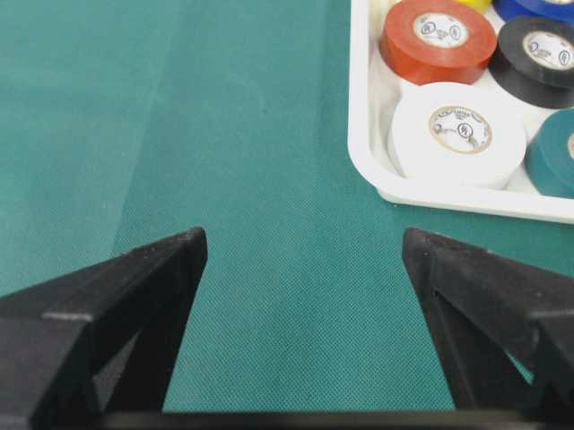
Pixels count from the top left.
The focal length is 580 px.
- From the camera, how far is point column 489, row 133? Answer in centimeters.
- I'd say 33.6 cm.
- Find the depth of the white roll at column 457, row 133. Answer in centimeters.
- I'd estimate 33.8 cm.
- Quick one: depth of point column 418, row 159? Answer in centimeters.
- Depth: 32.8 cm.
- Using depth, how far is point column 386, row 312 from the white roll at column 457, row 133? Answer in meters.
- approx 0.119 m
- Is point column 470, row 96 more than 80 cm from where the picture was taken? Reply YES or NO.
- NO
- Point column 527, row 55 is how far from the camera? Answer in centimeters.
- 37.5 cm from the camera.
